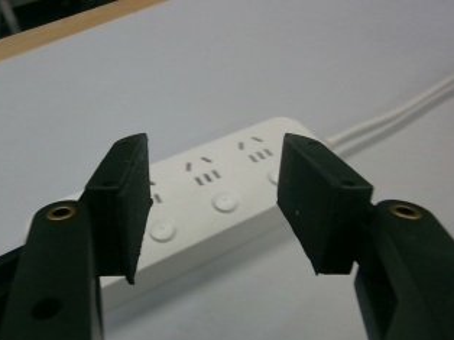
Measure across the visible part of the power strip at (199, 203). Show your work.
Physical span: about 7.4 cm
Edge pixels: (176, 155), (223, 252)
Apparent span = sqrt((223 - 176)^2 + (252 - 155)^2) = 108 px
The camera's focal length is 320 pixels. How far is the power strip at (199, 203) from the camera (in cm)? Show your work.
Distance = focal length * physical span / apparent span = 320 * 7.4 / 108 = 21.9 cm
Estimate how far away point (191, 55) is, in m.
0.37
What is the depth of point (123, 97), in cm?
32.0
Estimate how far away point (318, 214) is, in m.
0.09
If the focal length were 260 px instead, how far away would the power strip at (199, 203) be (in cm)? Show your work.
Distance = focal length * physical span / apparent span = 260 * 7.4 / 108 = 17.8 cm
